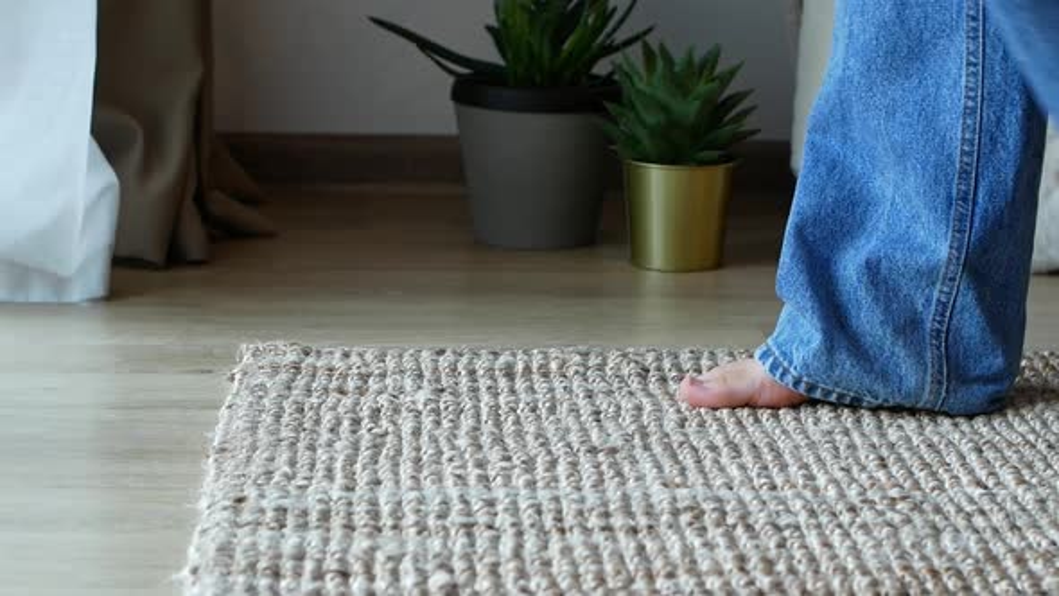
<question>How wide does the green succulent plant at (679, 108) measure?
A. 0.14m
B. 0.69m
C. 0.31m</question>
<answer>A. 0.14m</answer>
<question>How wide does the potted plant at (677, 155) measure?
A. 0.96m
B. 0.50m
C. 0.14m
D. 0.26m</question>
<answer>C. 0.14m</answer>
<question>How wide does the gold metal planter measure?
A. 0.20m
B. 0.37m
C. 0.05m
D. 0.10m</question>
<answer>D. 0.10m</answer>
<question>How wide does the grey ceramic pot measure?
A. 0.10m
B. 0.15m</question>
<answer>B. 0.15m</answer>
